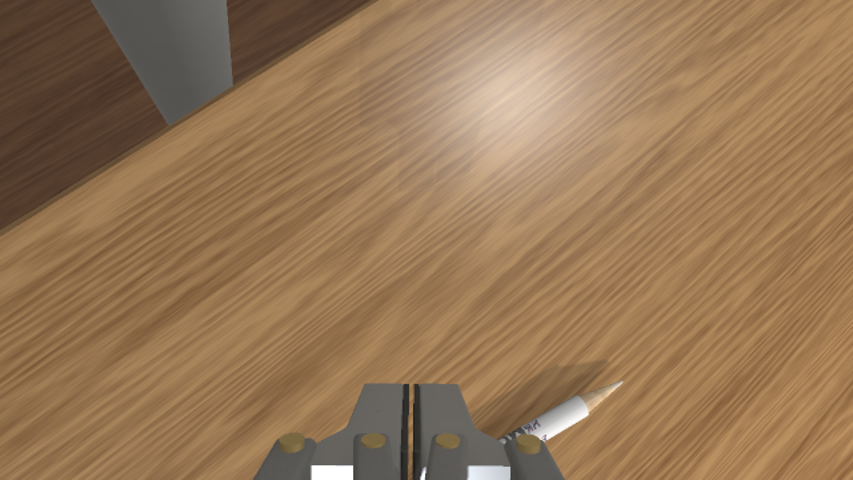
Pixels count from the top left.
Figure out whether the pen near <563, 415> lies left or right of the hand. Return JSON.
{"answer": "right"}
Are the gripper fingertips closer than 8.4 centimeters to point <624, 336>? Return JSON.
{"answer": false}
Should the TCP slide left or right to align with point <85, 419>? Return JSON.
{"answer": "left"}
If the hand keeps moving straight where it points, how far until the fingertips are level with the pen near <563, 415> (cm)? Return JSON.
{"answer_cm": 6.9}
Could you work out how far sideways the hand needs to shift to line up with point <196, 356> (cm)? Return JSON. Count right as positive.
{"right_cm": -6.9}
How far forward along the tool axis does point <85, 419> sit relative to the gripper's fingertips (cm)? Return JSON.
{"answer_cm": 3.5}
